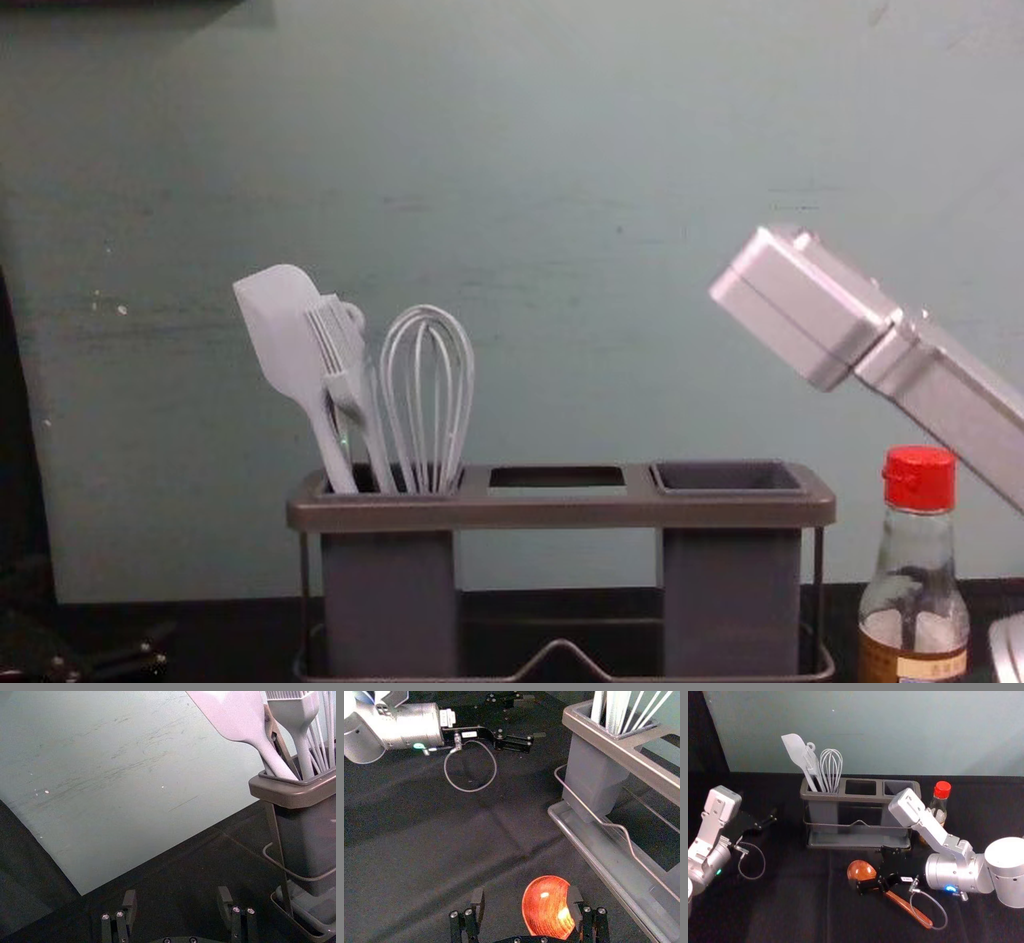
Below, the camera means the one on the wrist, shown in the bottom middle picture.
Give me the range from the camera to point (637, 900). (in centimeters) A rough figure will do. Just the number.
24

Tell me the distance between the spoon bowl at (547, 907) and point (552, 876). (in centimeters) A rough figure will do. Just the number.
3

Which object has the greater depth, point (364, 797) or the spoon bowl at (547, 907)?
point (364, 797)

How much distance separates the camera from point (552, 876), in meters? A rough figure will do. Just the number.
0.24

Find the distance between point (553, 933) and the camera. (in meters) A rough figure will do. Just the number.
0.22

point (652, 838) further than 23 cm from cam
yes

